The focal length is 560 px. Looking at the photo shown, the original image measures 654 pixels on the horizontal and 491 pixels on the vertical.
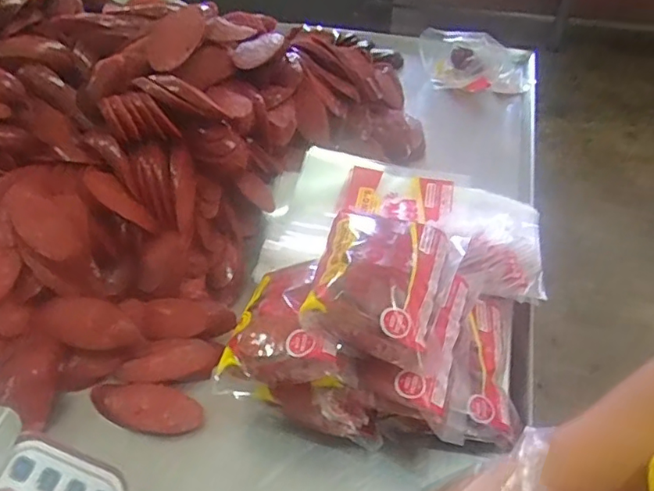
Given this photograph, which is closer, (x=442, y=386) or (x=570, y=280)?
(x=442, y=386)

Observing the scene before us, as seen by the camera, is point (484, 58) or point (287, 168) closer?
point (287, 168)

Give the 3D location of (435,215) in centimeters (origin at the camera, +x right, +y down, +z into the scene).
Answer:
(11.6, -3.2, 59.5)

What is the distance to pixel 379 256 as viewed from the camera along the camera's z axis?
0.410 m

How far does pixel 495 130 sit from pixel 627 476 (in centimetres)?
56.0

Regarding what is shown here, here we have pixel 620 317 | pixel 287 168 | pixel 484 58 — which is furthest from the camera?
pixel 620 317

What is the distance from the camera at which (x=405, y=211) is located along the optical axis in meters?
0.593

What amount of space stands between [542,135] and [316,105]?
7.093 ft

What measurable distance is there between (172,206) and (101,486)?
0.783ft

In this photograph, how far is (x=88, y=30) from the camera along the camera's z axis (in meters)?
0.602

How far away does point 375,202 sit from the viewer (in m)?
0.606

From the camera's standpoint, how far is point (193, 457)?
17.14 inches

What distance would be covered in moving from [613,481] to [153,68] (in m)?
0.523

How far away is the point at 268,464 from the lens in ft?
1.426

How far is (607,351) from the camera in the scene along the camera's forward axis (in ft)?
4.975

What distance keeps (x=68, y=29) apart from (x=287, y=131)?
269mm

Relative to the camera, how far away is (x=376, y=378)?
1.319 ft

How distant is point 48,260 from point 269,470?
258mm

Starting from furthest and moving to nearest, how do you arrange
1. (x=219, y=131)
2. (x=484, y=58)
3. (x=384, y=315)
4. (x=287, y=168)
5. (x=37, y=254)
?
(x=484, y=58) > (x=287, y=168) > (x=219, y=131) > (x=37, y=254) > (x=384, y=315)

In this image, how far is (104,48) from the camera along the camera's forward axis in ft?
1.954

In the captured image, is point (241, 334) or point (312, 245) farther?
point (312, 245)

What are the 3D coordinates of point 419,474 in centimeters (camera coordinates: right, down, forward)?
(7.0, 17.4, 42.4)

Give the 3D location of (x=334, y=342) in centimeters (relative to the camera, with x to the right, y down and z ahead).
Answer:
(0.5, 6.7, 38.7)
